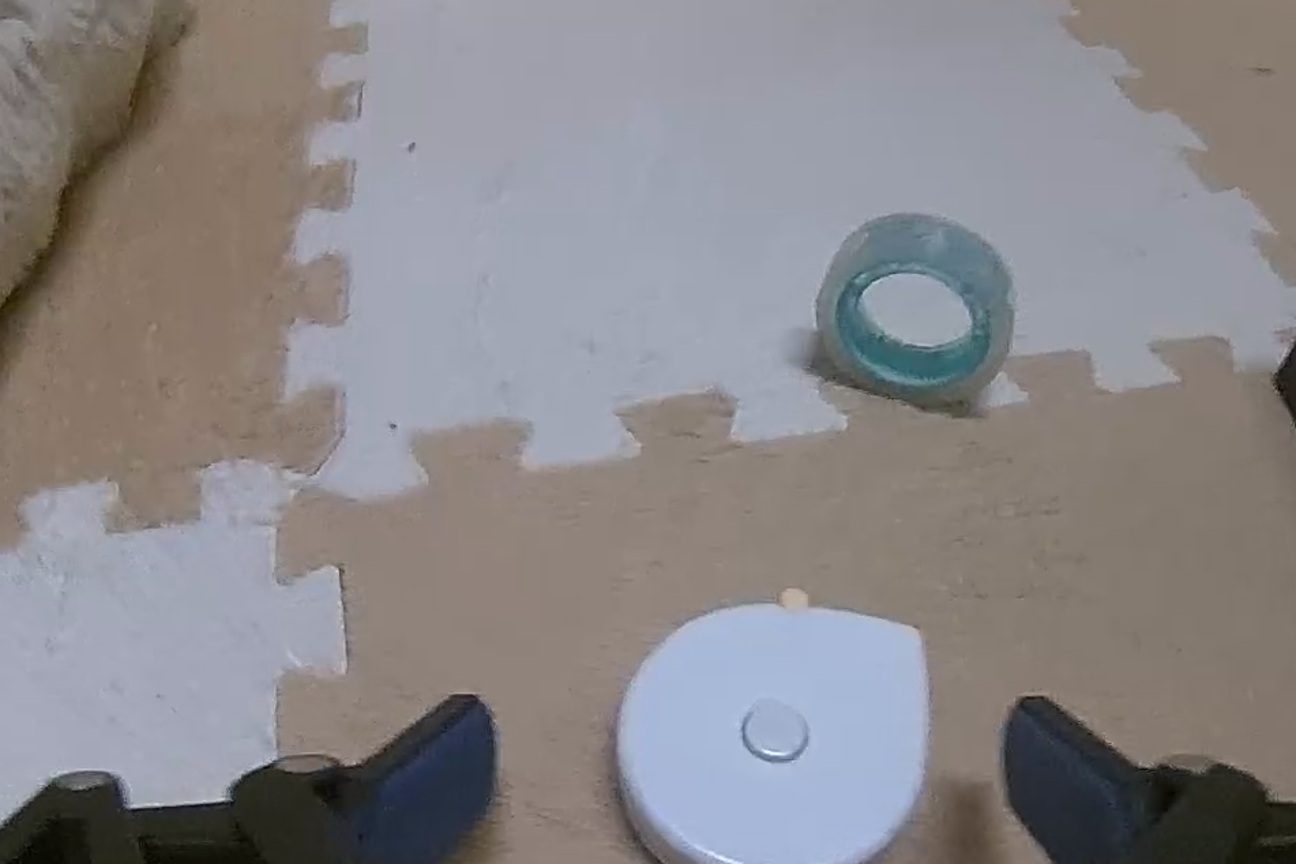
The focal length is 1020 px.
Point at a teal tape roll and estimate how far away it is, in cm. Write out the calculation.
Location: (939, 247)
Edge pixels: (823, 281), (1011, 332)
Span in the image = √((1011 − 823)² + (332 − 281)²) = 195 px
True span ≈ 4.2 cm
Depth = focal length × true span / span in the image = 1020 × 4.2 / 195 = 22.0 cm
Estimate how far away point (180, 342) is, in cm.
22.7
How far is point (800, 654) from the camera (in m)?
0.174
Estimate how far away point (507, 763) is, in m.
0.173
